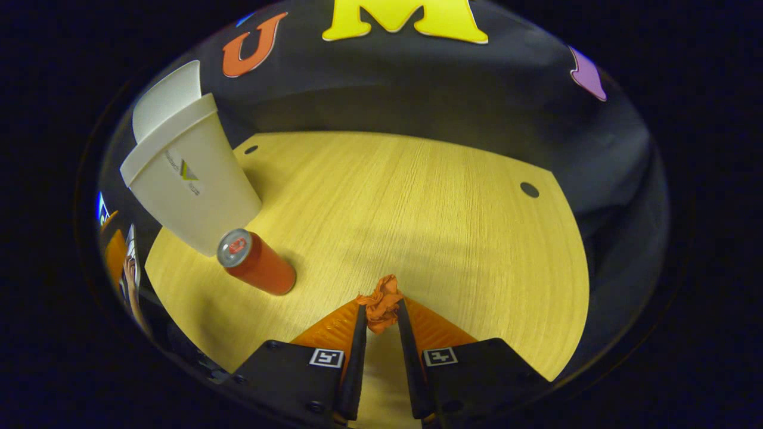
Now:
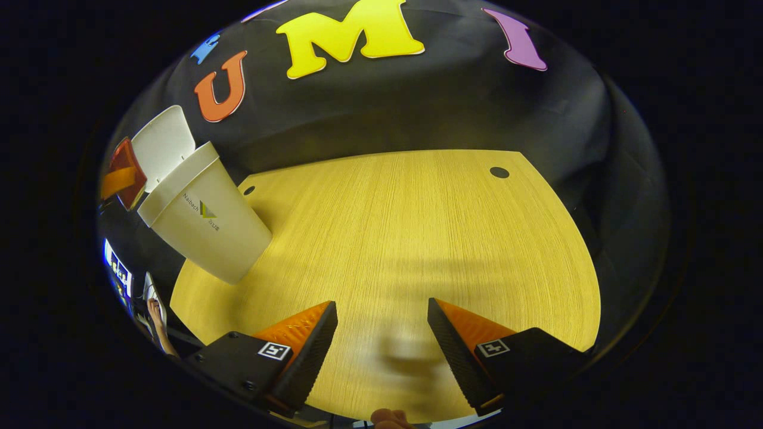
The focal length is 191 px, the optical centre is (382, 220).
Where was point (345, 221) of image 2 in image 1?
[348, 208]
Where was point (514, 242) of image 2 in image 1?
[529, 272]
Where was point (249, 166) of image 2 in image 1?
[257, 124]
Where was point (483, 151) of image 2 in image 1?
[516, 162]
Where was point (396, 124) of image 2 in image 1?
[434, 109]
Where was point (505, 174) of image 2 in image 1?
[535, 193]
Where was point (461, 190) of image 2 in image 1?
[487, 200]
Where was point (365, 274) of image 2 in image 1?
[358, 279]
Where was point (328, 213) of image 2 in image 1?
[331, 193]
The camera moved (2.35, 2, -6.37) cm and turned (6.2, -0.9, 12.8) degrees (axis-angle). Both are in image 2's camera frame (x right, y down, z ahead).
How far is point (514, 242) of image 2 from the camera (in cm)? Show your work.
Same point in image 1: (529, 272)
Lens distortion: too large to triangulate
Depth ≈ 28.6 cm
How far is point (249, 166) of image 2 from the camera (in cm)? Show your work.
Same point in image 1: (257, 124)
Lens distortion: too large to triangulate
Depth ≈ 58.9 cm
